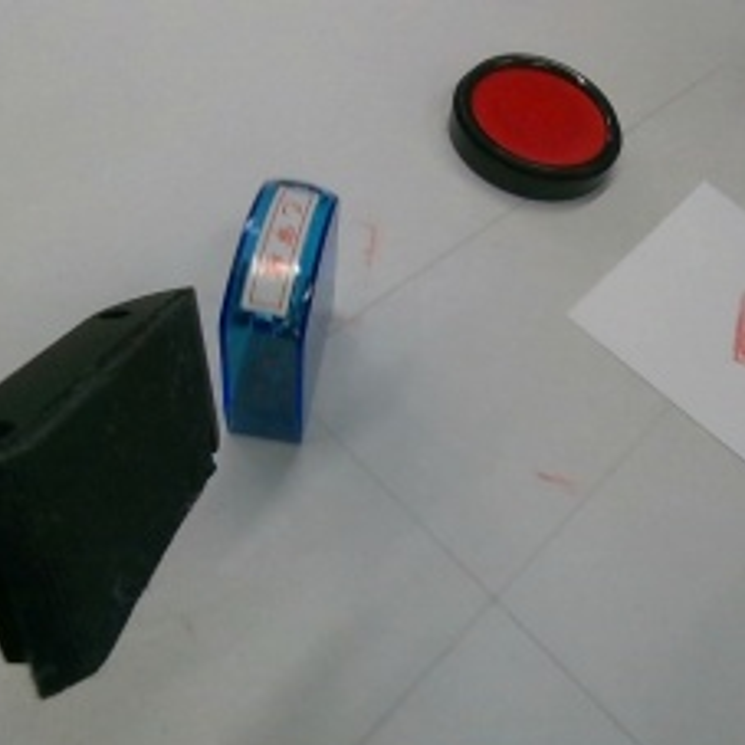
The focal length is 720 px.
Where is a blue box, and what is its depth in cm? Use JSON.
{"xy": [277, 306], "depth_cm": 16.2}
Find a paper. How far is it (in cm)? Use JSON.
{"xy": [717, 310], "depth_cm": 26.5}
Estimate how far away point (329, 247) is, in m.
0.178
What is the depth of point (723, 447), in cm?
23.5
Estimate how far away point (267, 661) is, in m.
0.173
